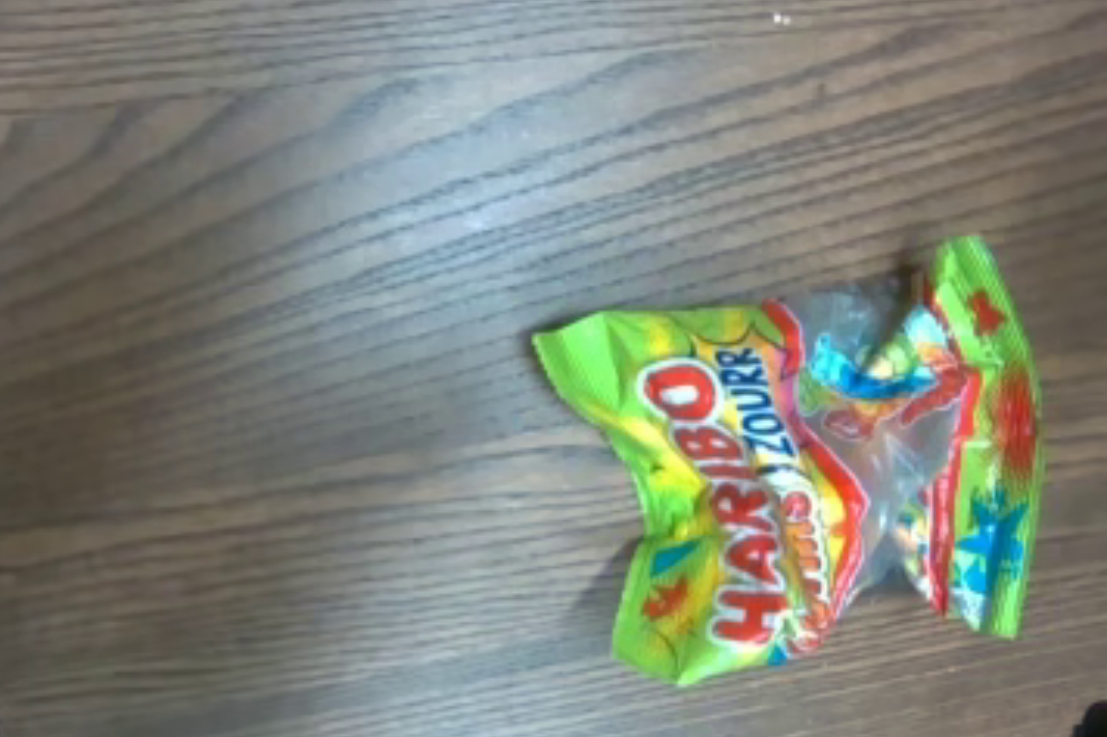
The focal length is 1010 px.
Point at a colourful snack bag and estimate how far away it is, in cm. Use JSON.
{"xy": [819, 415], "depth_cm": 32.0}
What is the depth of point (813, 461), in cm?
31.1
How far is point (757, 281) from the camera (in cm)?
34.8
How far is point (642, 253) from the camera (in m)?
0.34
